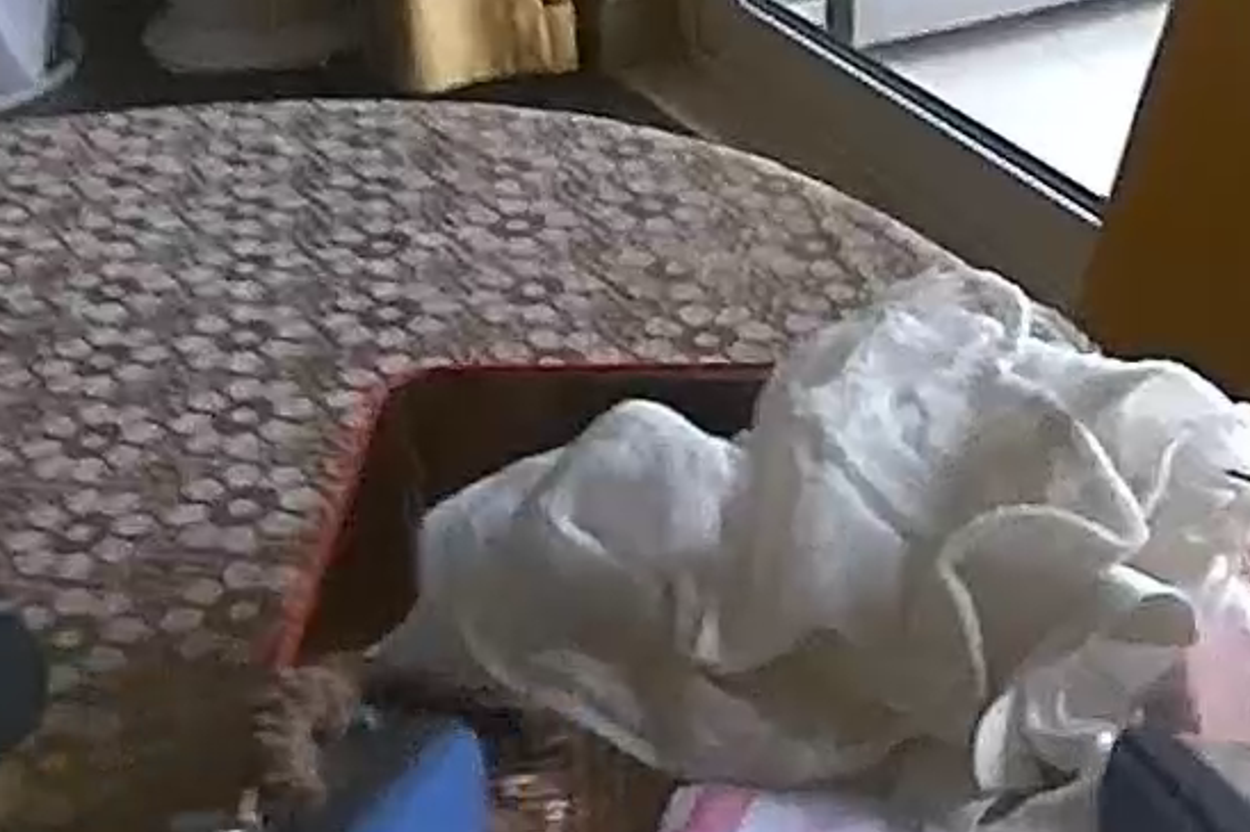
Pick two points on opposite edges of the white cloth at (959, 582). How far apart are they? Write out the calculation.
Real span ≈ 12.5 cm
Edge pixels: (586, 428), (1172, 671)
Span in the image = sqrt((1172 - 586)^2 + (671 - 428)^2) = 634 px
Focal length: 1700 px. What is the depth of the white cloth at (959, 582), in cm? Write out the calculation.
Depth = focal length * real span / span in the image = 1700 * 12.5 / 634 = 33.5 cm
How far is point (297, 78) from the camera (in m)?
1.82
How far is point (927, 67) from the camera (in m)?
1.96
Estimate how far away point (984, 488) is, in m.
0.33
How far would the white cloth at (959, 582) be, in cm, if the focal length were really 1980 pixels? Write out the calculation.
Depth = focal length * real span / span in the image = 1980 * 12.5 / 634 = 39.0 cm
